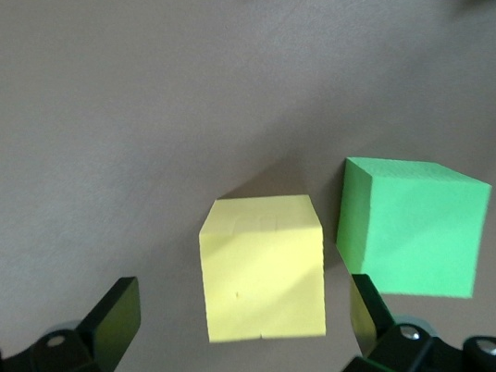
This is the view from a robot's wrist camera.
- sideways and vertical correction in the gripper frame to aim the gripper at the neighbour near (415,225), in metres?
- right: 0.085 m, up: 0.020 m
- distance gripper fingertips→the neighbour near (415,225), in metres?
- 0.089 m
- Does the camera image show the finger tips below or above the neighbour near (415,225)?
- below
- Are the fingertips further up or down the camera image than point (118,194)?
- down
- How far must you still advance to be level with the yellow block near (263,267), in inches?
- 0.7 in
